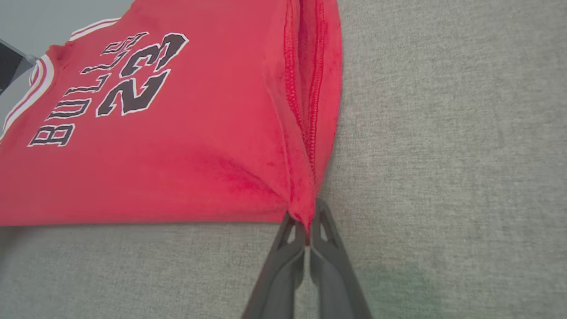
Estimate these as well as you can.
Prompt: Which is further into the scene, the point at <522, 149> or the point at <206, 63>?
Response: The point at <206, 63>.

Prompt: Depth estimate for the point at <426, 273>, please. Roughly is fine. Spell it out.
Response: Four inches.

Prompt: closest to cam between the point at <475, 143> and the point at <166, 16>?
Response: The point at <475, 143>.

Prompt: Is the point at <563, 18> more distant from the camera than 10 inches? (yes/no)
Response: No.

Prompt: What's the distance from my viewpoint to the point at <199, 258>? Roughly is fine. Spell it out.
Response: Six inches.

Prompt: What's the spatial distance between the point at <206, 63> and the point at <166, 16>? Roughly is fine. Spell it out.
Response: Five inches.

